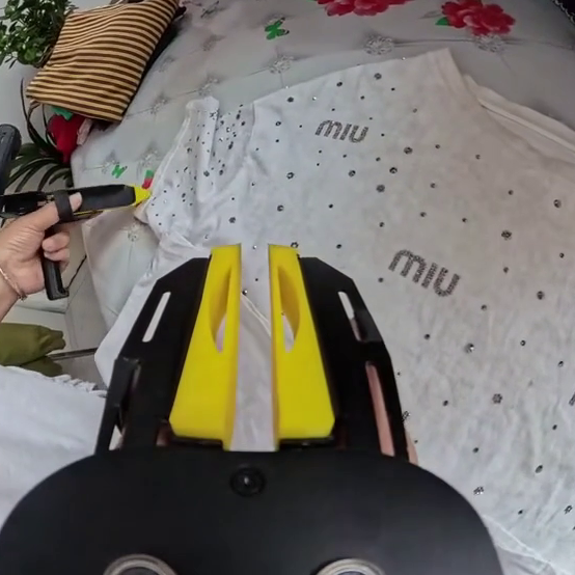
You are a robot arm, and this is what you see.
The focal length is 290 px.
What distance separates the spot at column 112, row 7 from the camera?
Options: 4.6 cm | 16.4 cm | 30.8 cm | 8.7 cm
30.8 cm
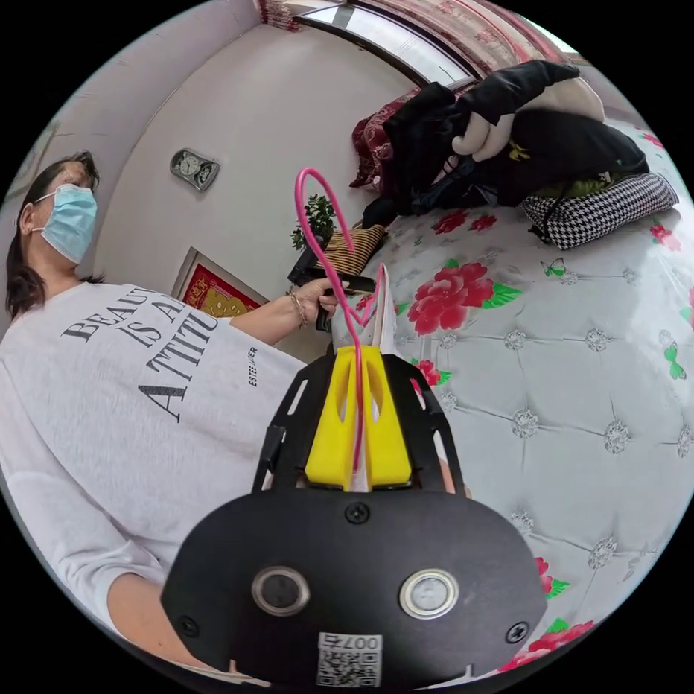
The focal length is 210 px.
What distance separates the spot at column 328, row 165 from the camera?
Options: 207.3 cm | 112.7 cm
112.7 cm
